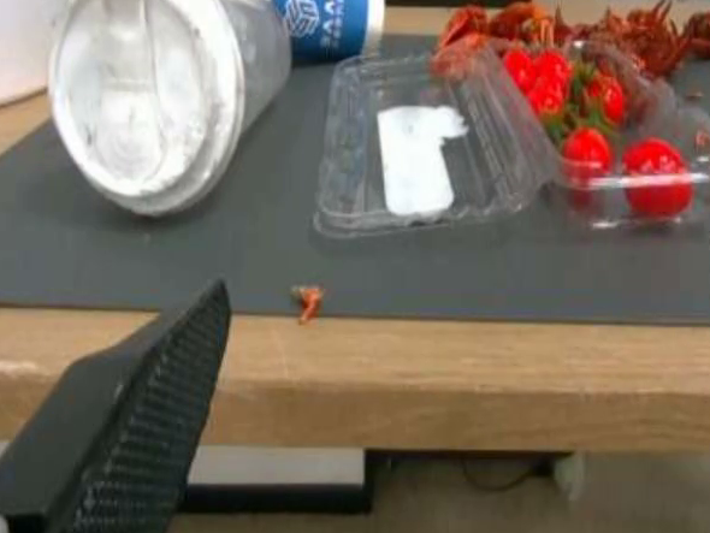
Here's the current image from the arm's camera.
| depth of the spot at x=422, y=529 | 1120 millimetres. |
| measured depth of the bottle at x=157, y=100 | 268 millimetres. |
| measured depth of the spot at x=160, y=484 | 95 millimetres. |
| distance from the bottle at x=157, y=100 to the spot at x=422, y=529 | 979 millimetres. |
| the spot at x=439, y=519 vs the spot at x=581, y=159 farther | The spot at x=439, y=519. |
